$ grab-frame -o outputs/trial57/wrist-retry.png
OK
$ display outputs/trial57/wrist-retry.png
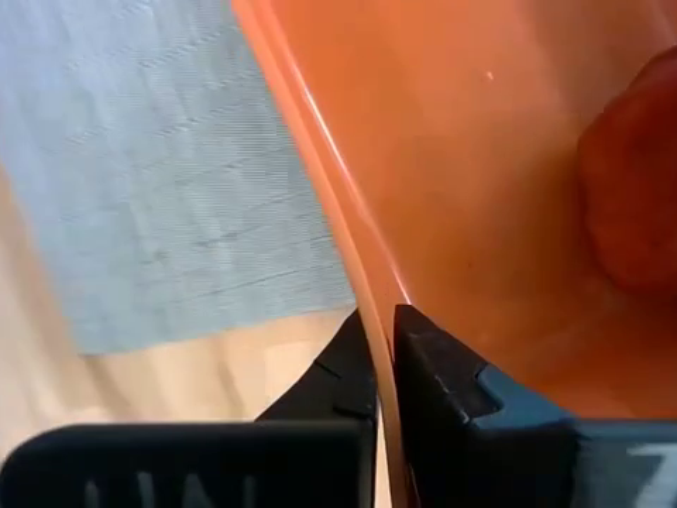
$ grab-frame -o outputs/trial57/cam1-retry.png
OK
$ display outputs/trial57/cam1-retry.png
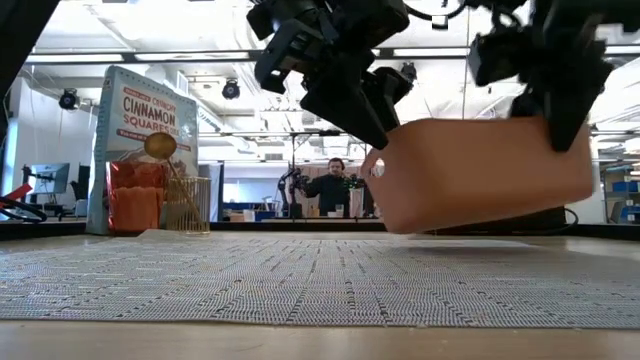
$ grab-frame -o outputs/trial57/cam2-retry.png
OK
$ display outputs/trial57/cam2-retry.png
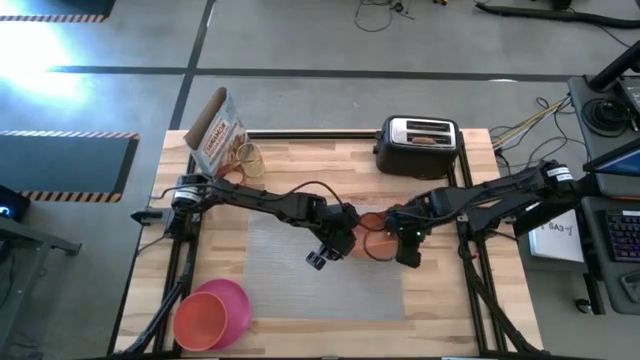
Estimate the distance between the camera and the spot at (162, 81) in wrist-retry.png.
21.0 cm
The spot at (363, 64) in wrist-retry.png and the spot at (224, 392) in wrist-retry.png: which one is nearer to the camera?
the spot at (363, 64) in wrist-retry.png
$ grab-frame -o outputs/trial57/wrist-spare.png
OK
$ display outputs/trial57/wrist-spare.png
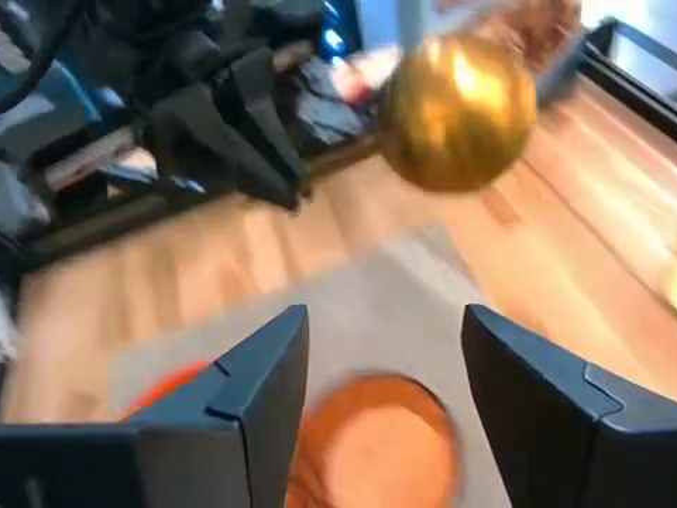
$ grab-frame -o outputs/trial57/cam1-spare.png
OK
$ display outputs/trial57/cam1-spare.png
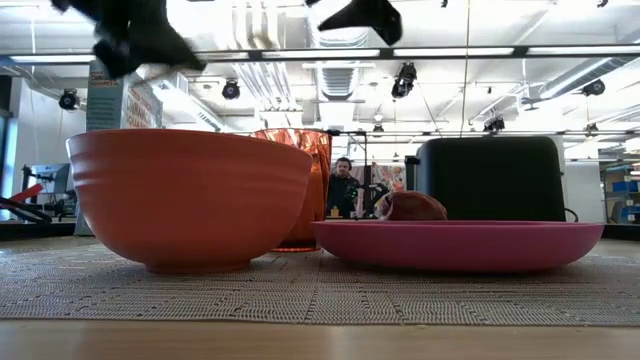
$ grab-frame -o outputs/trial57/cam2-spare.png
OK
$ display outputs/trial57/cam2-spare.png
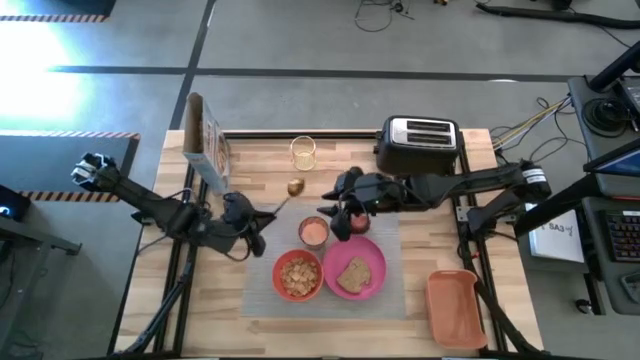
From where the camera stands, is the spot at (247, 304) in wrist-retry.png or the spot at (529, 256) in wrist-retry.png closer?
the spot at (529, 256) in wrist-retry.png
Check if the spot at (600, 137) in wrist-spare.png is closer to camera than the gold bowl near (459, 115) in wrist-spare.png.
no
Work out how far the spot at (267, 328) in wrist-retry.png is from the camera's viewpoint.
22.5 cm
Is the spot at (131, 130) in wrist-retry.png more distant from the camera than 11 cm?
yes
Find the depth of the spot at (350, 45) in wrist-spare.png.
62.3 cm
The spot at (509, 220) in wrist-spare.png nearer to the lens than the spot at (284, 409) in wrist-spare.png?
no
